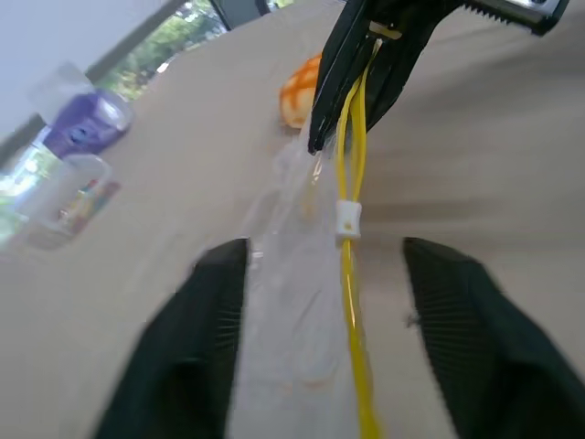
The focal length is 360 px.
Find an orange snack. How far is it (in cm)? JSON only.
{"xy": [297, 93], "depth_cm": 28.9}
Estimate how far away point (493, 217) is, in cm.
17.5
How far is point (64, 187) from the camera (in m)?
0.448
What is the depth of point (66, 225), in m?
0.395
